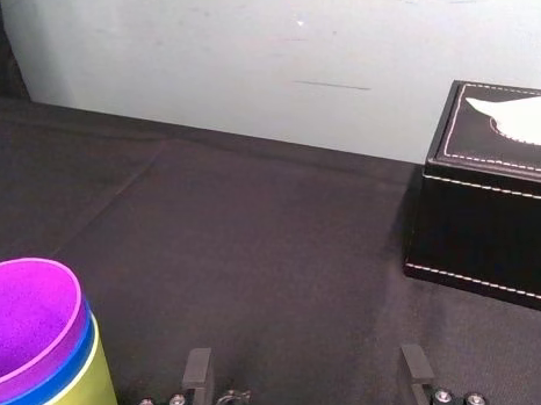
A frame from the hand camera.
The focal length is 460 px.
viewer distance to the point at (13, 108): 0.580 m
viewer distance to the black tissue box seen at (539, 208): 0.250 m
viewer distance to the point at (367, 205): 0.386 m
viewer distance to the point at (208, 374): 0.163 m
